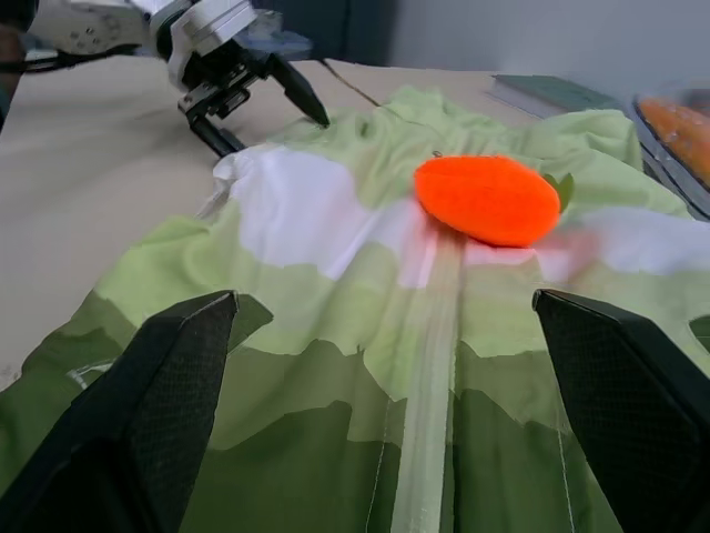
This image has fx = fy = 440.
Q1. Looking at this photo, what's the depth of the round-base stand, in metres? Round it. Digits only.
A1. not in the image

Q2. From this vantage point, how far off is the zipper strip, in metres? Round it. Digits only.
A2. 0.18

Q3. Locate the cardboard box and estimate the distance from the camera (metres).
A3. no cardboard box in this image

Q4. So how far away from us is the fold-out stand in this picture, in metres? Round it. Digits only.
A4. fold-out stand not found

